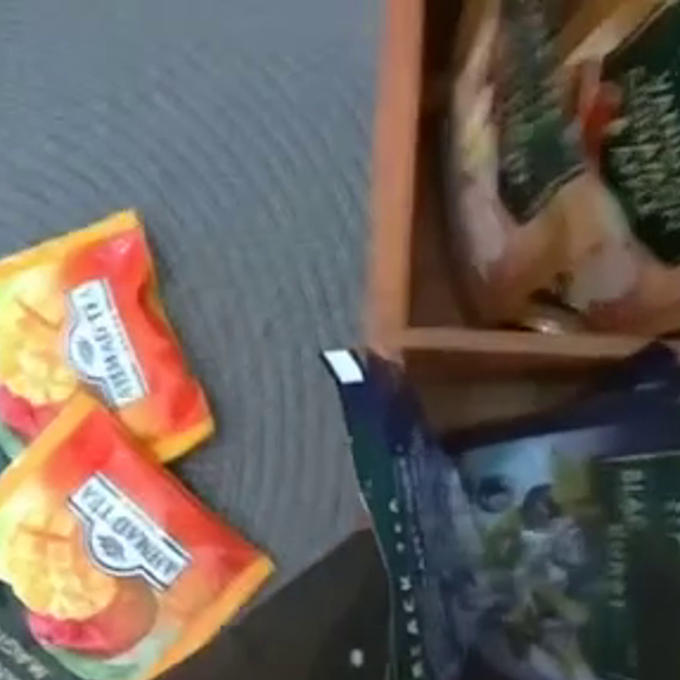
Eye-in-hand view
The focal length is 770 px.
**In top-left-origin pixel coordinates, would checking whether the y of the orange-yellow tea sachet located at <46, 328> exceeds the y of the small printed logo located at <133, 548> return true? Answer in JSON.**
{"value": "no"}

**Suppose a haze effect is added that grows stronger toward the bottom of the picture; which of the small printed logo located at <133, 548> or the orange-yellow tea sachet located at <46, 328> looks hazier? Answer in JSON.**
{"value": "the small printed logo"}

